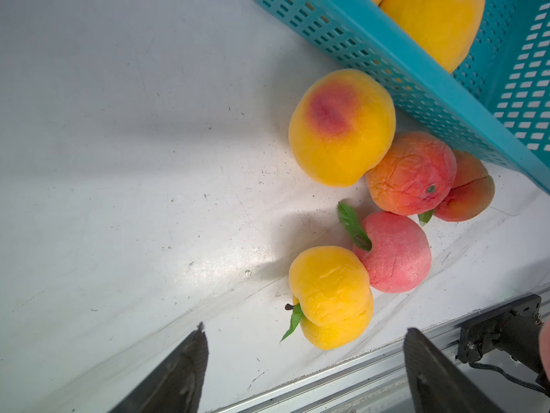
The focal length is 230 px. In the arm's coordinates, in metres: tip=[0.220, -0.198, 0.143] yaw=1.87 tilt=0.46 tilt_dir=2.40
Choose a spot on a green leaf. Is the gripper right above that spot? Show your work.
Green leaf: pixel (345, 211)
Going straight down, the gripper lands at: (242, 233)
Offset right in the image ≈ 0.102 m
Offset up in the image ≈ 0.011 m
Image right, in the arm's axes = (cos(yaw), sin(yaw)) = (cos(1.87), sin(1.87)) = (-0.295, 0.956)
Image up, in the arm's axes = (-sin(yaw), cos(yaw)) = (-0.956, -0.295)
Move = offset right · image right + offset up · image up = 0.102 · (-0.295, 0.956) + 0.011 · (-0.956, -0.295) = (-0.041, 0.094) m
New position = tip + move = (0.220, -0.198) + (-0.041, 0.094) = (0.179, -0.104) m
Length of the move = √((-0.041)² + 0.094²) = 0.103 m
Lined up (within 0.02 m)? 0.103 ≥ 0.02, so no
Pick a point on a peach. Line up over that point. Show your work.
Peach: pixel (343, 118)
Going straight down, the gripper lands at: (242, 233)
Offset right in the image ≈ 0.055 m
Offset up in the image ≈ 0.087 m
Image right, in the arm's axes = (cos(yaw), sin(yaw)) = (cos(1.87), sin(1.87)) = (-0.295, 0.956)
Image up, in the arm's axes = (-sin(yaw), cos(yaw)) = (-0.956, -0.295)
Move = offset right · image right + offset up · image up = 0.055 · (-0.295, 0.956) + 0.087 · (-0.956, -0.295) = (-0.099, 0.027) m
New position = tip + move = (0.220, -0.198) + (-0.099, 0.027) = (0.121, -0.171) m
Length of the move = √((-0.099)² + 0.027²) = 0.103 m
Lined up already (within 0.02 m)? 0.103 ≥ 0.02, so no
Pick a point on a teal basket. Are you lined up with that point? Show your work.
Teal basket: pixel (526, 105)
Going straight down, the gripper lands at: (242, 233)
Offset right in the image ≈ 0.292 m
Offset up in the image ≈ 0.108 m
Image right, in the arm's axes = (cos(yaw), sin(yaw)) = (cos(1.87), sin(1.87)) = (-0.295, 0.956)
Image up, in the arm's axes = (-sin(yaw), cos(yaw)) = (-0.956, -0.295)
Move = offset right · image right + offset up · image up = 0.292 · (-0.295, 0.956) + 0.108 · (-0.956, -0.295) = (-0.189, 0.247) m
New position = tip + move = (0.220, -0.198) + (-0.189, 0.247) = (0.031, 0.049) m
Length of the move = √((-0.189)² + 0.247²) = 0.311 m
Lined up (within 0.02 m)? 0.311 ≥ 0.02, so no
